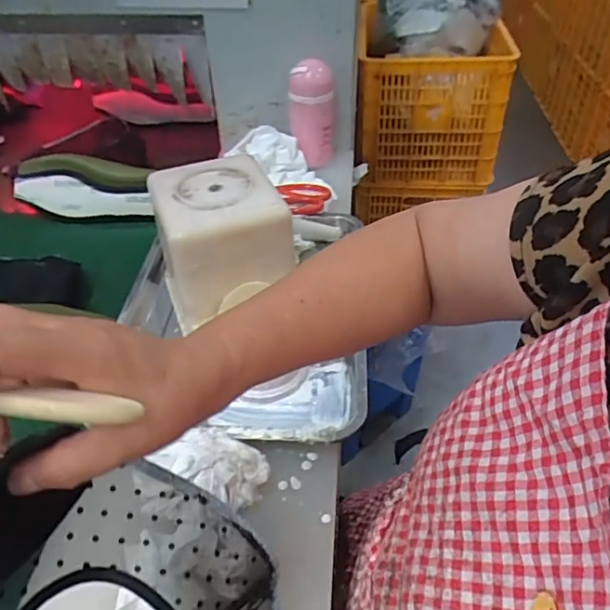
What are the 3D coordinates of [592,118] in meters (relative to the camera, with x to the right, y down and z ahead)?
(1.286, -0.833, 2.462)

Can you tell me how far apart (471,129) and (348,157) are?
29.10 inches

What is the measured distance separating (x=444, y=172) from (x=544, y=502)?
1544mm

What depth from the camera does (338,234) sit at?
0.794m

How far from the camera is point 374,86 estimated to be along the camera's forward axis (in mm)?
1488

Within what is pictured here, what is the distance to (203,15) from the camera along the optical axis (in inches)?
34.78

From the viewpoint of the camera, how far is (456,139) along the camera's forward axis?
63.24 inches

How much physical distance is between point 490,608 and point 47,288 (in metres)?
0.660

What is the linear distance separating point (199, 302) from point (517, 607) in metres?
0.418

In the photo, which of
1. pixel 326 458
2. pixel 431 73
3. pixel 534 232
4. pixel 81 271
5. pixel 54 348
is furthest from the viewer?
pixel 431 73

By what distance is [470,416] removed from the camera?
0.325 metres

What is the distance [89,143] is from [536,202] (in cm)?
98.6

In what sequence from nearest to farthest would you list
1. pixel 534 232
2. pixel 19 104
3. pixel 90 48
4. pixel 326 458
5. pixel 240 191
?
1. pixel 534 232
2. pixel 326 458
3. pixel 240 191
4. pixel 90 48
5. pixel 19 104

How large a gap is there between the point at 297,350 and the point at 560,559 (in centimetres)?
18.0

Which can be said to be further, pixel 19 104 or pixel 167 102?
pixel 19 104

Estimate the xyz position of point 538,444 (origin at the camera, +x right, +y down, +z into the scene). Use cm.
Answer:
(11.6, 6.9, 27.3)

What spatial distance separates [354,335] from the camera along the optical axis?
1.266 ft

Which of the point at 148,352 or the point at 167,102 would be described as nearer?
the point at 148,352

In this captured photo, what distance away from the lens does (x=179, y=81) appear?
3.239ft

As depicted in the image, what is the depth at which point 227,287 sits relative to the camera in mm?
581

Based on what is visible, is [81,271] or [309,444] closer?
[309,444]

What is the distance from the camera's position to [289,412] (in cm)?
57.0

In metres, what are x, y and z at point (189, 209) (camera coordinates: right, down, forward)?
(-0.119, -0.098, 0.568)
